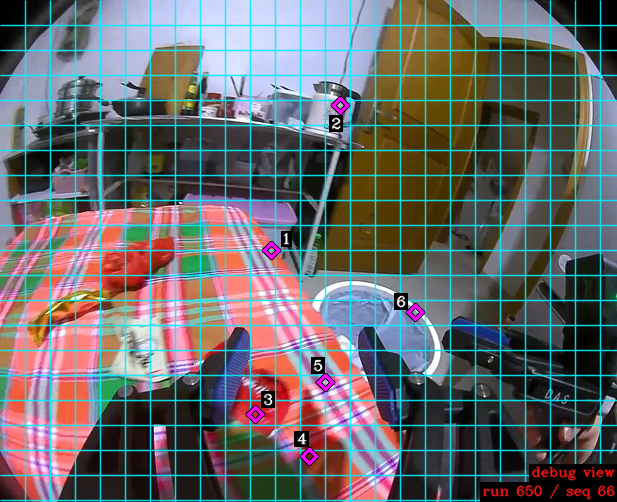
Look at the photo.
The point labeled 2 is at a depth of 30.1 inches.
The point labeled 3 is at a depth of 6.7 inches.
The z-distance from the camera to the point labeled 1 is 16.0 inches.
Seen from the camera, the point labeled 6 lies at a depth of 17.1 inches.
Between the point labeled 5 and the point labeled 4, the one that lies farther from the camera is the point labeled 5.
